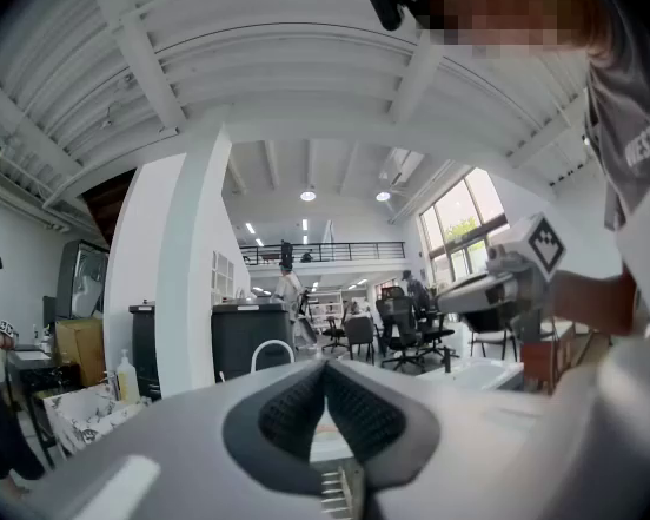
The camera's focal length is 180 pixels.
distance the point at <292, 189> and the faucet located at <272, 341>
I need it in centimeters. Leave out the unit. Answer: 674.8
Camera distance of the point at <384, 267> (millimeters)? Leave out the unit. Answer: 6793
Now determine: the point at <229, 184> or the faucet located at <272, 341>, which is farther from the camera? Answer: point at <229, 184>
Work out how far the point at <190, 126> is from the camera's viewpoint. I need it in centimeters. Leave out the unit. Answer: 106.2
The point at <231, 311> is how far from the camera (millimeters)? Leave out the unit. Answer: 1004
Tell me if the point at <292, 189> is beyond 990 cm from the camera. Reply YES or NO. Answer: NO
